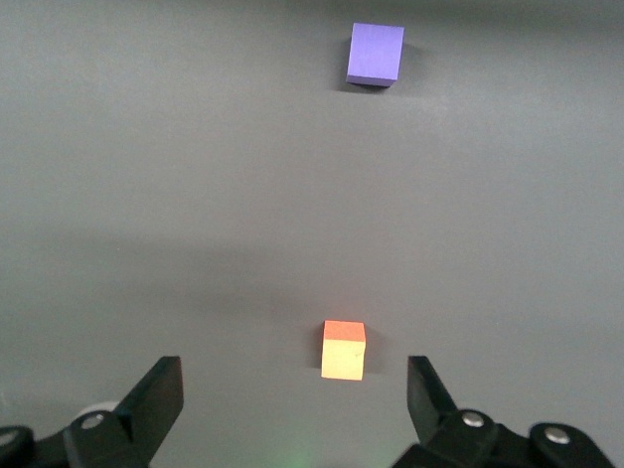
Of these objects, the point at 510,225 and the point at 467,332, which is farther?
the point at 467,332

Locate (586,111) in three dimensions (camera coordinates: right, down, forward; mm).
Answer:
(371, -165, 514)

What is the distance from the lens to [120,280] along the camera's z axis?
61.5 cm

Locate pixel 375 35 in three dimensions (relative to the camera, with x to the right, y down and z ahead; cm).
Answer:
(7.7, -24.2, 46.4)

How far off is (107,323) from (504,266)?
0.64 m

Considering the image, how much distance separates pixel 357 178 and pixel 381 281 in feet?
0.53

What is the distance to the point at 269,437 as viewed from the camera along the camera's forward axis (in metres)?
0.66

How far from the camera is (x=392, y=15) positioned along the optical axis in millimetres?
505

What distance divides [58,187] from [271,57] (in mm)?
382

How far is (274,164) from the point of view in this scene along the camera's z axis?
0.56 m

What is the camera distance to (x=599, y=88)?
507mm

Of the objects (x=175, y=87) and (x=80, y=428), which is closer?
(x=80, y=428)

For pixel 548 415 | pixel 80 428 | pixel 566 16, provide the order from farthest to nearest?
pixel 548 415 → pixel 566 16 → pixel 80 428

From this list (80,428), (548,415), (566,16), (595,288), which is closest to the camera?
(80,428)

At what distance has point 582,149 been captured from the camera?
0.53 metres

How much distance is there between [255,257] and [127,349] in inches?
10.90

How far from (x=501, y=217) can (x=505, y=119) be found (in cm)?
13.6

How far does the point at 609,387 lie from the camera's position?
59.7cm

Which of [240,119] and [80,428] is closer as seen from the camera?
[80,428]

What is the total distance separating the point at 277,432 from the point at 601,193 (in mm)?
626

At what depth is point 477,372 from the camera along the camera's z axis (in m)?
0.61

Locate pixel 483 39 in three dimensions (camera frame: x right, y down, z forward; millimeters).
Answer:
(227, -258, 504)

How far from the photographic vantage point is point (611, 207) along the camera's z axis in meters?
0.54
